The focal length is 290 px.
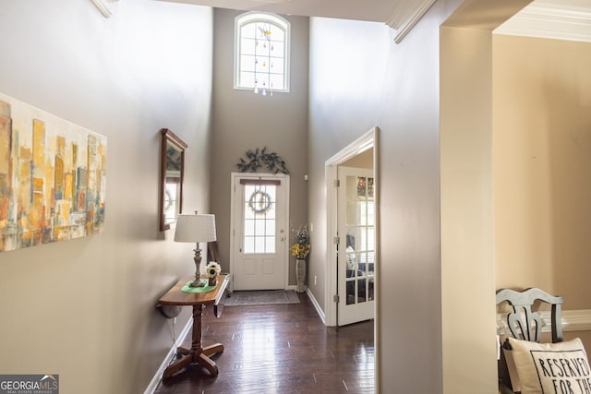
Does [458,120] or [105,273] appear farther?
[105,273]

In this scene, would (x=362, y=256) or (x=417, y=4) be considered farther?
(x=362, y=256)

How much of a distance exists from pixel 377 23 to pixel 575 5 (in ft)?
3.81

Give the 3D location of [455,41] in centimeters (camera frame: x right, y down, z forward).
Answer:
(77, -75, 141)

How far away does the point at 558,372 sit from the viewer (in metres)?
1.44

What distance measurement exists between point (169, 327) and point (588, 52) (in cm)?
390

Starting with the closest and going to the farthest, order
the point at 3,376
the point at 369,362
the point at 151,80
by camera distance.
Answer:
1. the point at 3,376
2. the point at 151,80
3. the point at 369,362

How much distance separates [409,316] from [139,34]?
257 centimetres

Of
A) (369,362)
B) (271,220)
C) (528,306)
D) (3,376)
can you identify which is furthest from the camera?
(271,220)

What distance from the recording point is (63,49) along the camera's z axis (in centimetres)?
128

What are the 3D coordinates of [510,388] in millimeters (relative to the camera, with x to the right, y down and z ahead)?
(1151, 1029, 1578)

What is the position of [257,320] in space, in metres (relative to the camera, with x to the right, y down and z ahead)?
(-0.50, 1.62, 3.87)

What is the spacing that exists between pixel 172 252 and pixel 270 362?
1.44 meters

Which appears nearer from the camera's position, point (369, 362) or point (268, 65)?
point (369, 362)

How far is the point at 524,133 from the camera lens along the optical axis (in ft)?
5.87

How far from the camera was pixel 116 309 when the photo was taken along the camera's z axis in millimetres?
1800

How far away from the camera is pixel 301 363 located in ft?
9.18

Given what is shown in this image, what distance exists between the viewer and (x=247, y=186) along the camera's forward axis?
5.47m

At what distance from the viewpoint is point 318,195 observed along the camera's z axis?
4504 millimetres

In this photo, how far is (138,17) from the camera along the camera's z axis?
6.77 feet

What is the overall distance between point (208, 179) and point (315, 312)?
280 cm

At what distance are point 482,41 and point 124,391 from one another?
113 inches

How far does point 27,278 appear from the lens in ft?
3.63
